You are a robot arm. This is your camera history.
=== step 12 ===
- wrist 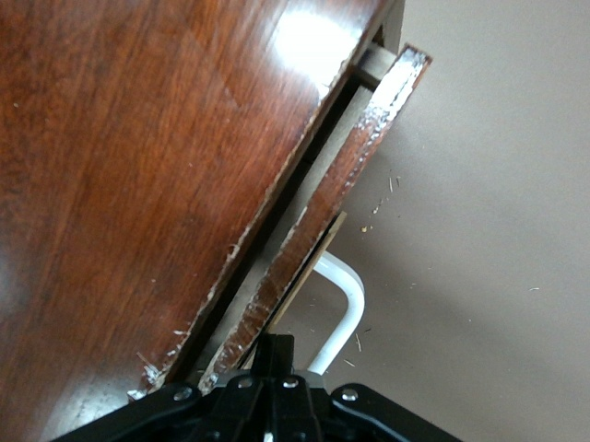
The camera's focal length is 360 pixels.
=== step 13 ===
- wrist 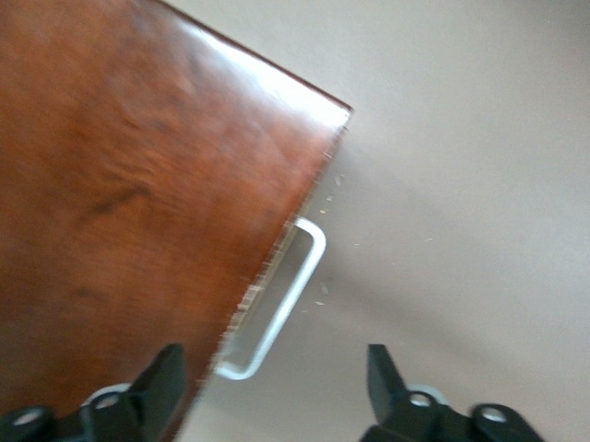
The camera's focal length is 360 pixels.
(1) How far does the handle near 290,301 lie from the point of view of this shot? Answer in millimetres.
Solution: 478 millimeters
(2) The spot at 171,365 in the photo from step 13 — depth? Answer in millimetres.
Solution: 140 millimeters
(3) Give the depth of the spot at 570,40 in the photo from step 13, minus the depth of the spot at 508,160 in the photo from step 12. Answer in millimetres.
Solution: 139 millimeters
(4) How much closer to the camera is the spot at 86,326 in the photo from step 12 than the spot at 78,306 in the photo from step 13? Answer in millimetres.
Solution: 142 millimeters
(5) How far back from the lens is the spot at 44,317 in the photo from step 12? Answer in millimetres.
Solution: 128 millimeters
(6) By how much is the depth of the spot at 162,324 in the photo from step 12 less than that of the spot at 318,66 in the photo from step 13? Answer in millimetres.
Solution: 309 millimeters
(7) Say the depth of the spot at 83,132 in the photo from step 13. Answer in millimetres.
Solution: 240 millimeters
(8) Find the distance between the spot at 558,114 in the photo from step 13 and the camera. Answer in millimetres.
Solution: 429 millimeters
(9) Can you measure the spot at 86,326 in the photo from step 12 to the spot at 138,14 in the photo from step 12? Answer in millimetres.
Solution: 103 millimeters
